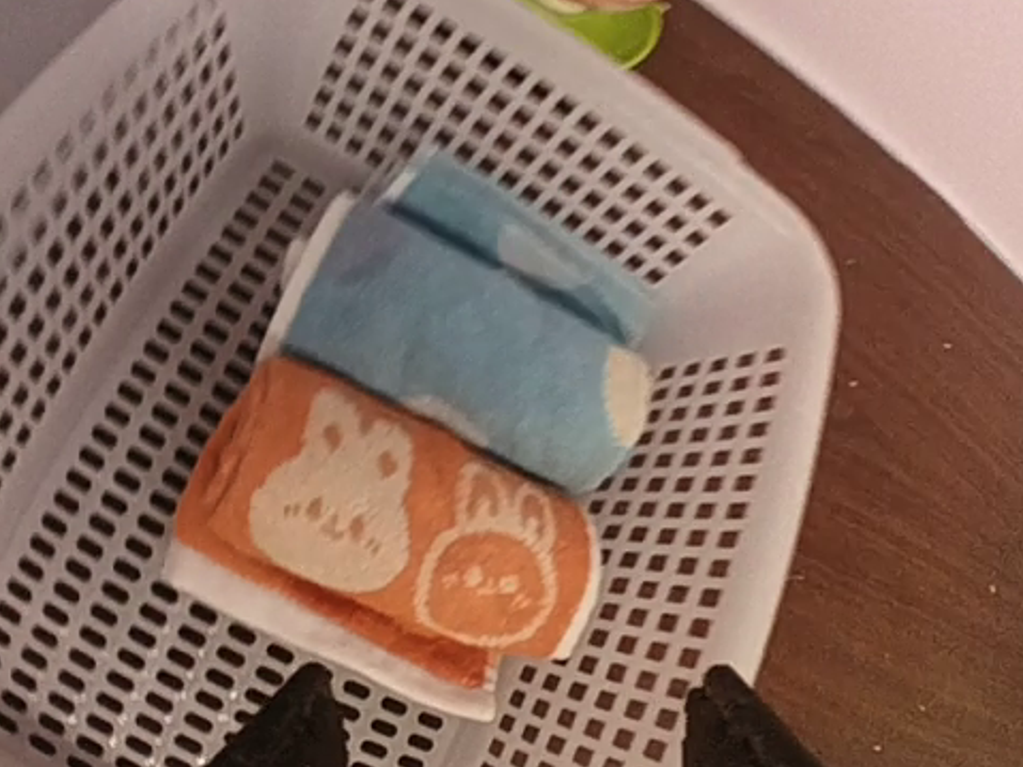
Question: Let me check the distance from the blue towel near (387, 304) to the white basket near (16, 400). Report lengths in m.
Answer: 0.134 meters

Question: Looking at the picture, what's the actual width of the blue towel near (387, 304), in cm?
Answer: 5.6 centimeters

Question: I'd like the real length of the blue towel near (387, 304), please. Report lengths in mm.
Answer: 130 millimeters

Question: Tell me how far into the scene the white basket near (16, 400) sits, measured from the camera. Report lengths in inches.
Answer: 8.0 inches

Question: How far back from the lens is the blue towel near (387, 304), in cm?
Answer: 23.2 centimeters

